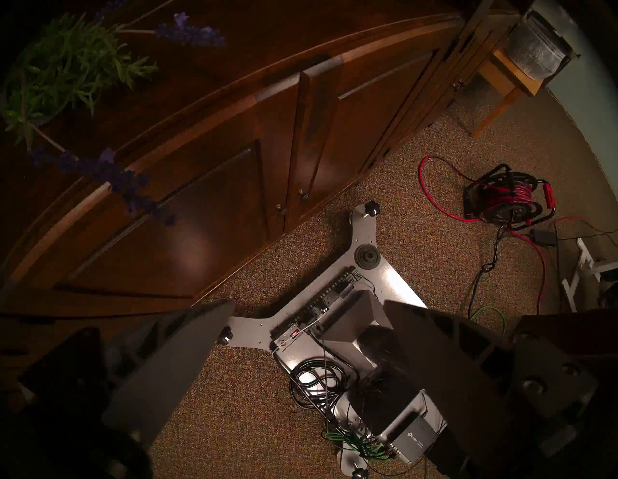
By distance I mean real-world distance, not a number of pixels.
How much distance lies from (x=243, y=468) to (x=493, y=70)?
2.026m

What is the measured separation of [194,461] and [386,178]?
144.5 centimetres

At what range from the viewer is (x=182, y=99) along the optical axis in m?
0.191

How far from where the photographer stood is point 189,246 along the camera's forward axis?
38.4cm

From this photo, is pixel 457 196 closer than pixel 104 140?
No

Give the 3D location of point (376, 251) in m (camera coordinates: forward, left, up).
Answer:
(0.890, -0.261, -0.040)

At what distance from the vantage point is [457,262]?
1.042 m

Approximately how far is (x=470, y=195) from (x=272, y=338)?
1.152 meters

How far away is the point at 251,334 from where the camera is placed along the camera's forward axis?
0.779 m

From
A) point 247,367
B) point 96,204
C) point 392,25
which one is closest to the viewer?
point 96,204

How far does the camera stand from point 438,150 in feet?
3.891

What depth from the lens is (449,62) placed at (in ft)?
1.602

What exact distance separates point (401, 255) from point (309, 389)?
64.9 centimetres

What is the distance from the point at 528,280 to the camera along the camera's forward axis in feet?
3.517

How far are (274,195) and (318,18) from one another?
0.294 m

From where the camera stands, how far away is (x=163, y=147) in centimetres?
18.8

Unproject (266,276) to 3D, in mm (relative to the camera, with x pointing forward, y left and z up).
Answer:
(916, 162, -142)

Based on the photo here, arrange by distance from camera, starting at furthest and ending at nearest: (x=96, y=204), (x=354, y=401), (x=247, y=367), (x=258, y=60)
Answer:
(x=247, y=367) > (x=354, y=401) > (x=258, y=60) > (x=96, y=204)

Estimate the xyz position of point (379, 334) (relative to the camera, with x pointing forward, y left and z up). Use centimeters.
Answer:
(67.0, -21.0, -27.6)

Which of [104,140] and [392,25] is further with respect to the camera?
[392,25]

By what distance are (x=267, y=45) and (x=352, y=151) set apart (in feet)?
1.269

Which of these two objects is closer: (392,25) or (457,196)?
(392,25)

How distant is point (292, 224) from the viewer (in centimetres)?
77.6
